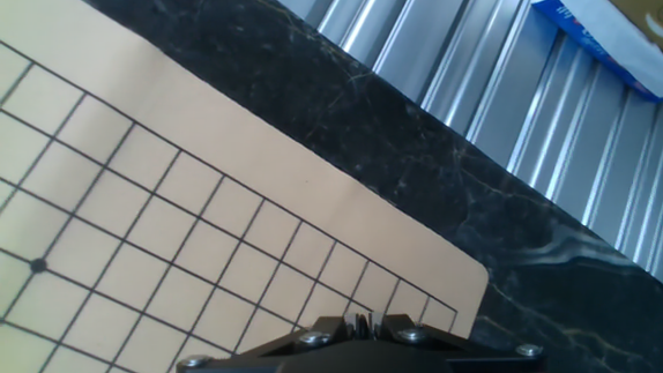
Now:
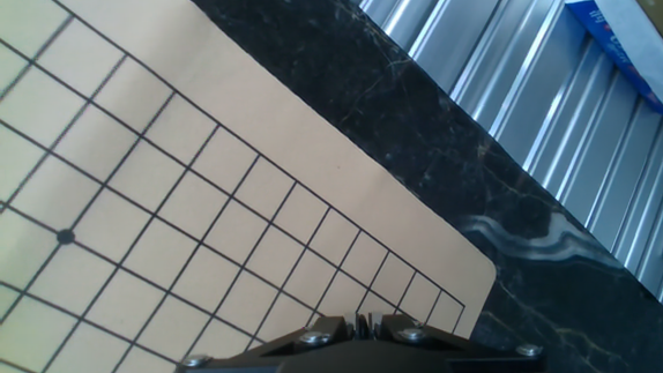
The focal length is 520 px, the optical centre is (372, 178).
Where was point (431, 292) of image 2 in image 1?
[418, 299]
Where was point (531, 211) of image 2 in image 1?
[520, 211]
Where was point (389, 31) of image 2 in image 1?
[348, 48]
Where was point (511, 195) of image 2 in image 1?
[495, 196]
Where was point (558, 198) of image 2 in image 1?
[548, 196]
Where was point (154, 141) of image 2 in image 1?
[117, 170]
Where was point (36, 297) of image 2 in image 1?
[14, 324]
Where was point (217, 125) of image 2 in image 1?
[179, 150]
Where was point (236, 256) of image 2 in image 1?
[208, 275]
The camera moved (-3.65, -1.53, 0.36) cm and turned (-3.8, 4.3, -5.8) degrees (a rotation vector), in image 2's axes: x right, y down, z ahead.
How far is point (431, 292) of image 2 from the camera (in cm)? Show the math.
Same point in image 1: (418, 299)
Lens distortion: small
Without the rotation = (418, 299) rotated by (3.8, -4.3, 5.8) degrees = (368, 265)
Parallax in x = 368 - 431 = -63 px
Pixels from centre = 368 - 372 = -4 px
Depth = (focal length * move right - pixels from centre * move ahead) / parallax = (520 * (-3.65) - (-4) * 0.36) / (-63) = (-1898 - (-1.44)) / (-63) = -1896.56 / (-63) = 30.1 cm
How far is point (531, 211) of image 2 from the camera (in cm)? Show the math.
Same point in image 1: (520, 211)
Lens distortion: small
Without the rotation = (520, 211) rotated by (3.8, -4.3, 5.8) degrees = (476, 189)
Parallax in x = 476 - 531 = -55 px
Pixels from centre = 476 - 372 = 104 px
Depth = (focal length * move right - pixels from centre * move ahead) / parallax = (520 * (-3.65) - 104 * 0.36) / (-55) = (-1898 - 37.44) / (-55) = -1935.44 / (-55) = 35.2 cm
